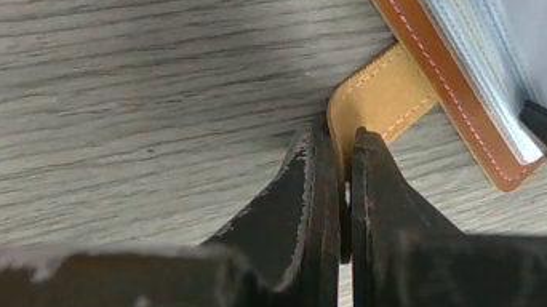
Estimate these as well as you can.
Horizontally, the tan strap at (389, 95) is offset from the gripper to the right.
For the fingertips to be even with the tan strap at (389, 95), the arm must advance 12 mm.
